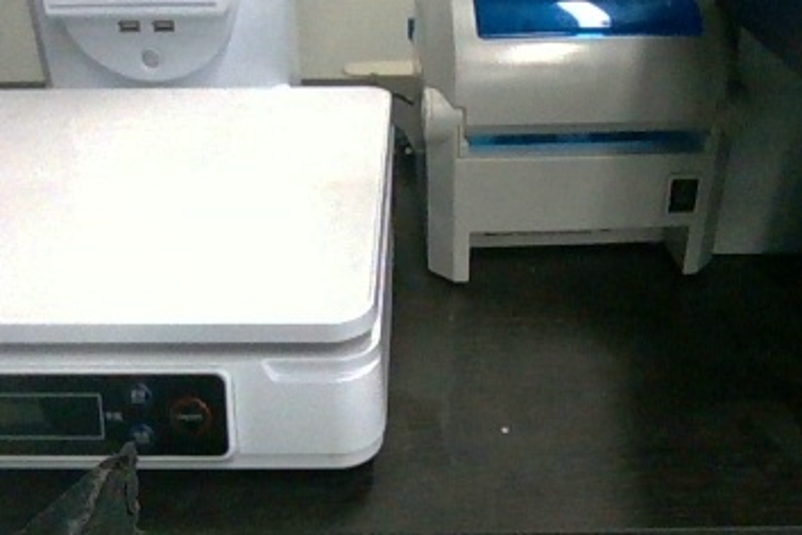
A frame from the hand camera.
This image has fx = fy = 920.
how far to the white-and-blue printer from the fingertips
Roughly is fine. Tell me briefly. The gap is 42 centimetres.
